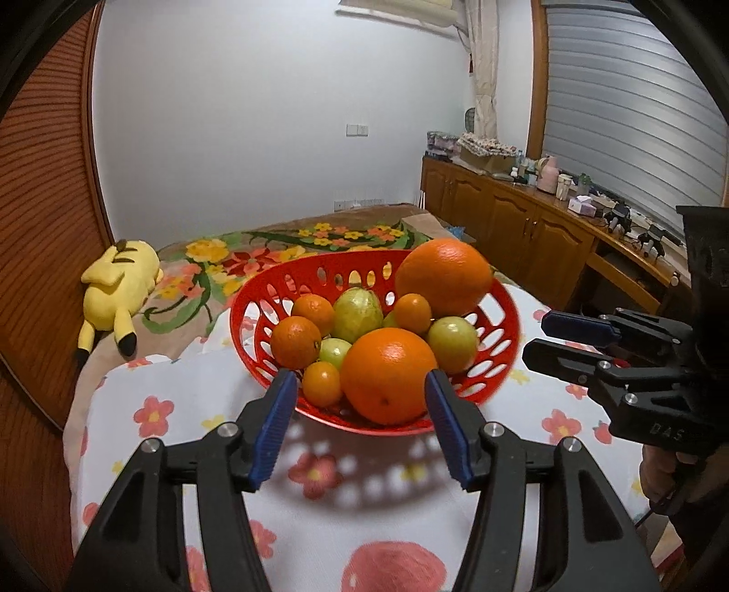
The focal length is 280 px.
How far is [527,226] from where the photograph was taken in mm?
1320

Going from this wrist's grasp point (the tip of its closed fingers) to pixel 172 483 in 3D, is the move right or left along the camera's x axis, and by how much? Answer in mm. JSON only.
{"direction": "left", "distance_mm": 56}

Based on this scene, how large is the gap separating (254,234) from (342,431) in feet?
3.73

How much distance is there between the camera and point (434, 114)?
72.41 inches

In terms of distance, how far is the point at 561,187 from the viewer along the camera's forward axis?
1236mm

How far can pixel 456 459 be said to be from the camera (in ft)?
0.23

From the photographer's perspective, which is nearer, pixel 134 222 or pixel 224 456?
pixel 224 456

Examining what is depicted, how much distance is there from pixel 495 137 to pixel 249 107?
1763 mm

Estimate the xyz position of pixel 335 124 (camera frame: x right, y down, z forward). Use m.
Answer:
(-0.188, -1.242, 1.671)

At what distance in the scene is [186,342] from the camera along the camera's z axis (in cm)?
65.6

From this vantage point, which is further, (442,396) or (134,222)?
(134,222)

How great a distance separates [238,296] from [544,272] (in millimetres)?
1528

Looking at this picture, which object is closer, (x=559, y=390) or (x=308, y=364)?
(x=308, y=364)

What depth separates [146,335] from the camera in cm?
61.1

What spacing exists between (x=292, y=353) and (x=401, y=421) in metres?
0.10

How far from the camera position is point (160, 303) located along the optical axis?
2.398 feet

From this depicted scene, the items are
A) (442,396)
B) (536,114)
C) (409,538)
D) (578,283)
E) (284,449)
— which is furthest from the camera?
(536,114)

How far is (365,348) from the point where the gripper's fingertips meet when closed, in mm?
72

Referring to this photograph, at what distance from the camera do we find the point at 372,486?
192 mm

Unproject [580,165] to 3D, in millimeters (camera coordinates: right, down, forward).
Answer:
(1382, -867, 1210)

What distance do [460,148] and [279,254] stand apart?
142.1cm

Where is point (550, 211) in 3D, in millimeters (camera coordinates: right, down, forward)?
(965, -465, 1146)

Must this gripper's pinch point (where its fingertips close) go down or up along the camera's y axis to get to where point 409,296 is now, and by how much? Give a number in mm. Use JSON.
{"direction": "up", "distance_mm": 40}

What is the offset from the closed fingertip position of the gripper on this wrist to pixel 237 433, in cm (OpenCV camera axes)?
(-3.7, 0.5, -5.9)

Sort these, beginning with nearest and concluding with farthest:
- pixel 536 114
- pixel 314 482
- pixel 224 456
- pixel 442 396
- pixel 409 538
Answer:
pixel 224 456 → pixel 442 396 → pixel 409 538 → pixel 314 482 → pixel 536 114

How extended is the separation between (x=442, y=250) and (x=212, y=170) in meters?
1.88

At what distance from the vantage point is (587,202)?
102.8cm
